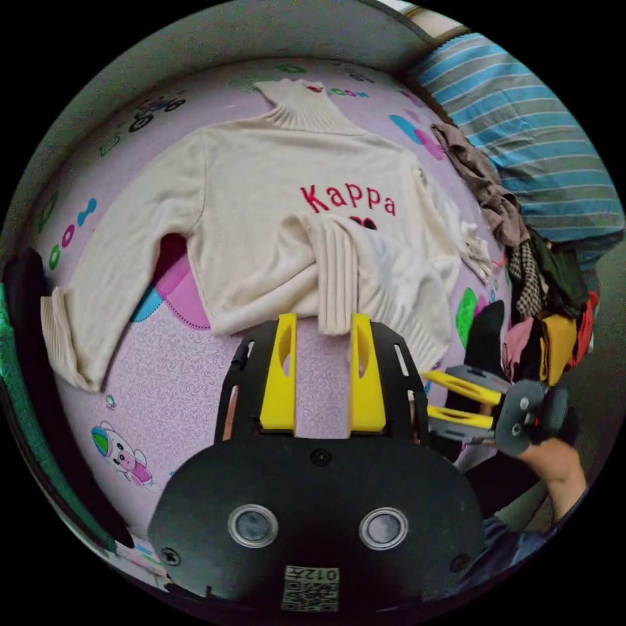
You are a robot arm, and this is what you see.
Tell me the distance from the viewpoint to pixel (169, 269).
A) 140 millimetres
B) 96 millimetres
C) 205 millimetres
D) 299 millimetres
A
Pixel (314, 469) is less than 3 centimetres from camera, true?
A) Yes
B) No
B
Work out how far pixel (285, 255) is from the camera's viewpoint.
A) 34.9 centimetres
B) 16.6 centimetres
B
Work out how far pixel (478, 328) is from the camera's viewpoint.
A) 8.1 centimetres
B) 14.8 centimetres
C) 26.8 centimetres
C
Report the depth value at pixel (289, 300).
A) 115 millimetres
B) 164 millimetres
B
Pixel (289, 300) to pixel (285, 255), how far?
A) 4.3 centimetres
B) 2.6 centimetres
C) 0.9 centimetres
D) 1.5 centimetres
A
